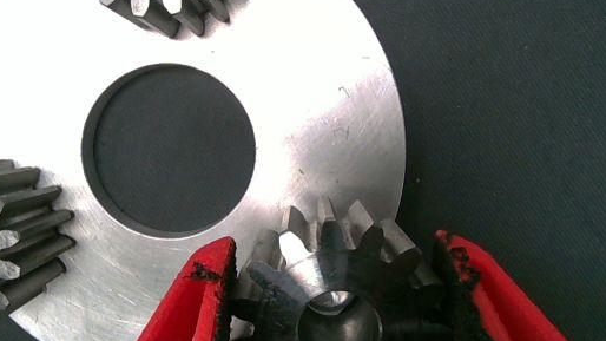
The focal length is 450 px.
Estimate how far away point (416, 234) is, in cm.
14.0
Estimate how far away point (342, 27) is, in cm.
13.1
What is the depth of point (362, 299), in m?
0.081
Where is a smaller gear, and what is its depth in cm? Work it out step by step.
Pixel: (336, 286)
Edges: (232, 306), (428, 312)
Size in pixels = √((428 − 232)² + (312 − 306)²) = 196 px
True size ≈ 3.6 cm
Distance = focal length × true size ÷ size in pixels = 450 × 3.6 ÷ 196 = 8.3 cm
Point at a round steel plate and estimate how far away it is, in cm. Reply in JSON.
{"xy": [297, 53], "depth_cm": 13.1}
